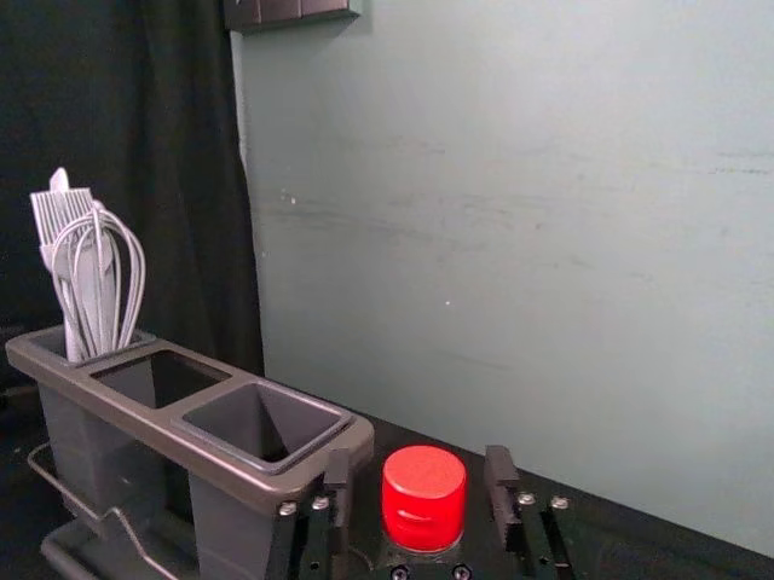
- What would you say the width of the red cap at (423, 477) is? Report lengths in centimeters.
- Roughly 3 centimetres.
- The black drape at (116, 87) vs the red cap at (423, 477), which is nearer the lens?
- The red cap.
